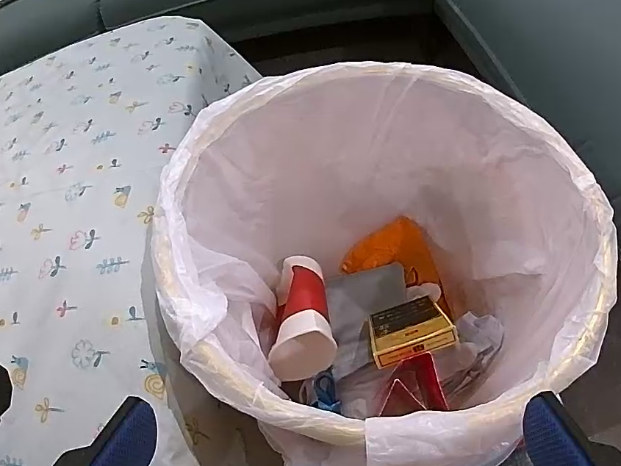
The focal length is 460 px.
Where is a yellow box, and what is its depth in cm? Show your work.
Pixel: (405, 330)
Opposite edges: (371, 343), (448, 317)
Span in pixels = √((448 − 371)² + (343 − 317)²) = 81 px
Actual span ≈ 5.5 cm
Depth = focal length × actual span ÷ span in pixels = 460 × 5.5 ÷ 81 = 31.2 cm
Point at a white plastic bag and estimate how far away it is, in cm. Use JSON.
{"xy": [299, 164], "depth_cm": 33.8}
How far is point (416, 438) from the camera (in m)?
0.162
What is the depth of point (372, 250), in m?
0.402
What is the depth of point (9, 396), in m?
0.133
